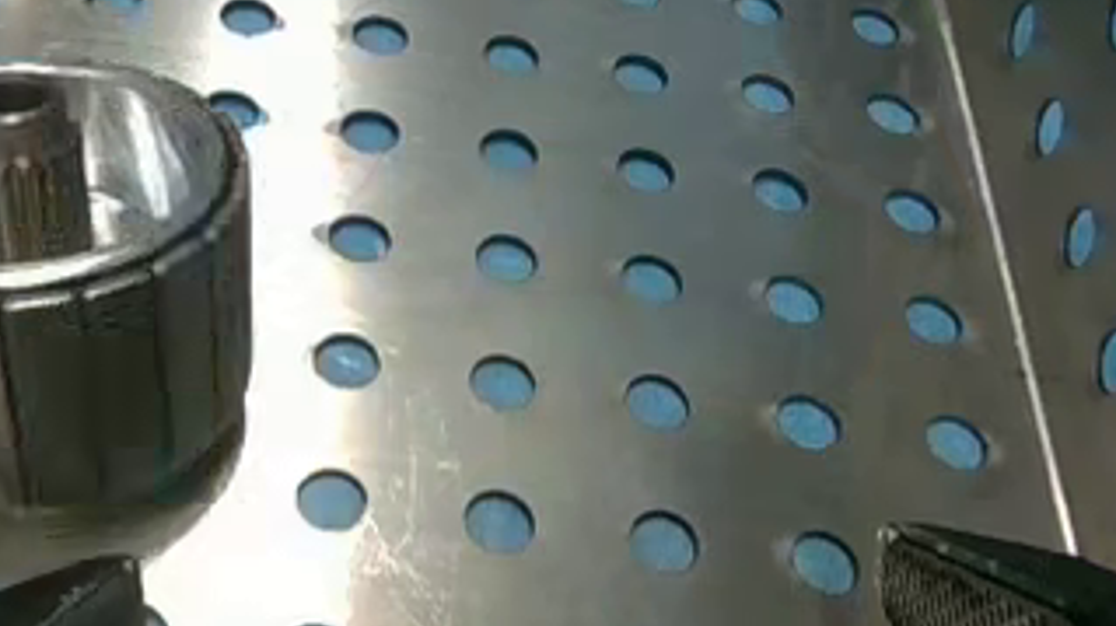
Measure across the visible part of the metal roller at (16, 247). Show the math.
True span ≈ 4.7 cm
Edges: (12, 67), (23, 504)
Span in pixels = √((23 - 12)² + (504 - 67)²) = 437 px
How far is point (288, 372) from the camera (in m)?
0.161
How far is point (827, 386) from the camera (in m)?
0.170
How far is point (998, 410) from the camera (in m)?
0.171
